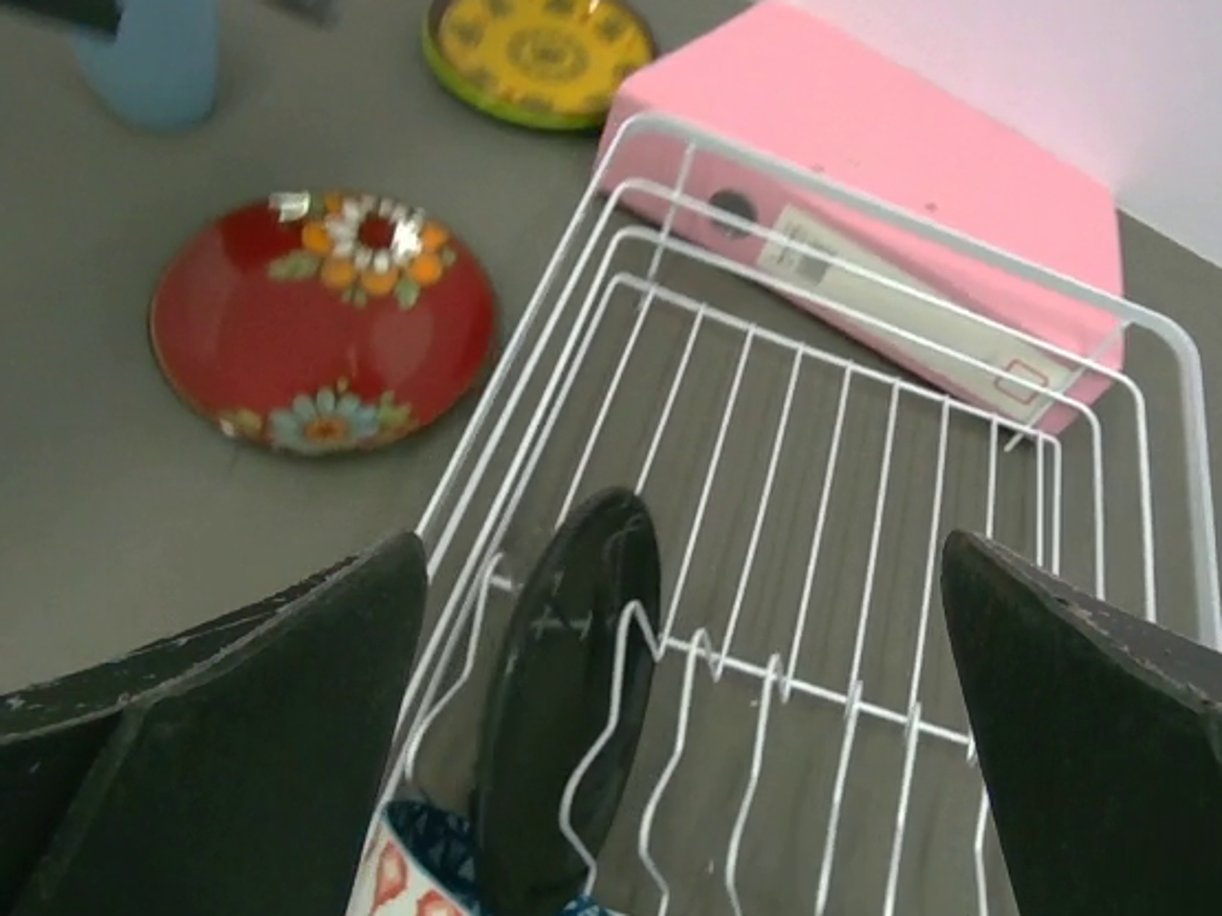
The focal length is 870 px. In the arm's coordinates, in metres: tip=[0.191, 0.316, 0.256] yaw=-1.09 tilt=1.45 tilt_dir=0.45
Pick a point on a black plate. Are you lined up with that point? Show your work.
Black plate: at (571, 701)
Going straight down, the gripper lands at: (554, 745)
Error right in the image: about 0.004 m
Error up in the image: about 0.015 m
Image right, in the arm's axes = (cos(yaw), sin(yaw)) = (cos(-1.09), sin(-1.09)) = (0.462, -0.887)
Image up, in the arm's axes = (-sin(yaw), cos(yaw)) = (0.887, 0.462)
Move = error right * image right + error up * image up = 0.004 * (0.462, -0.887) + 0.015 * (0.887, 0.462) = (0.015, 0.003) m
New position = tip + move = (0.191, 0.316) + (0.015, 0.003) = (0.206, 0.319) m
Length of the move = sqrt(0.015^2 + 0.003^2) = 0.015 m
Lined up (within 0.02 m)? 0.015 < 0.02, so yes
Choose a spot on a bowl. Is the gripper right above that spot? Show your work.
Bowl: at (441, 899)
Going straight down, the gripper lands at: (554, 745)
Error right in the image: about -0.029 m
Error up in the image: about -0.046 m
Image right, in the arm's axes = (cos(yaw), sin(yaw)) = (cos(-1.09), sin(-1.09)) = (0.462, -0.887)
Image up, in the arm's axes = (-sin(yaw), cos(yaw)) = (0.887, 0.462)
Move = error right * image right + error up * image up = -0.029 * (0.462, -0.887) + (-0.046) * (0.887, 0.462) = (-0.054, 0.004) m
New position = tip + move = (0.191, 0.316) + (-0.054, 0.004) = (0.137, 0.320) m
Length of the move = sqrt((-0.054)^2 + 0.004^2) = 0.054 m
Lined up (within 0.02 m)? 0.054 >= 0.02, so no
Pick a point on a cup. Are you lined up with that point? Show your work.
Cup: at (155, 38)
Going straight down, the gripper lands at: (554, 745)
Error right in the image: about -0.225 m
Error up in the image: about 0.329 m
Image right, in the arm's axes = (cos(yaw), sin(yaw)) = (cos(-1.09), sin(-1.09)) = (0.462, -0.887)
Image up, in the arm's axes = (-sin(yaw), cos(yaw)) = (0.887, 0.462)
Move = error right * image right + error up * image up = -0.225 * (0.462, -0.887) + 0.329 * (0.887, 0.462) = (0.188, 0.352) m
New position = tip + move = (0.191, 0.316) + (0.188, 0.352) = (0.379, 0.668) m
Length of the move = sqrt(0.188^2 + 0.352^2) = 0.399 m
Lined up (within 0.02 m)? 0.399 >= 0.02, so no
